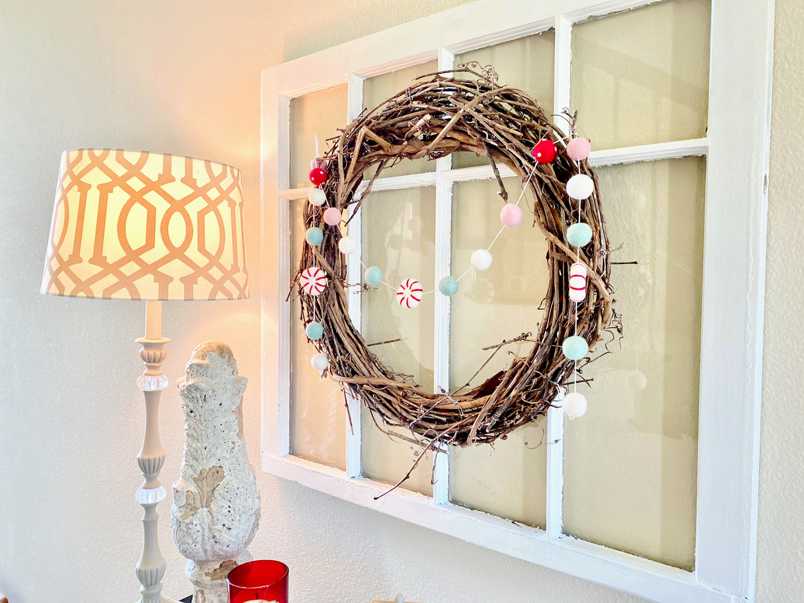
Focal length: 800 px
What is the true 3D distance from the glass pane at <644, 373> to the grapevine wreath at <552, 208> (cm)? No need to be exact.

My estimate is 25cm.

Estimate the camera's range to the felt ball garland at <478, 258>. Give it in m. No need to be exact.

Maybe 1.09m.

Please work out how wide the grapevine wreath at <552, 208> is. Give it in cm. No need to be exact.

Just about 52cm.

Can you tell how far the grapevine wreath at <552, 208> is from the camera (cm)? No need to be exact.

About 107cm.

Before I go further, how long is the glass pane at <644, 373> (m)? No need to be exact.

It's about 0.52m long.

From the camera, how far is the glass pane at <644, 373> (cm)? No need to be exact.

Its depth is about 107cm.

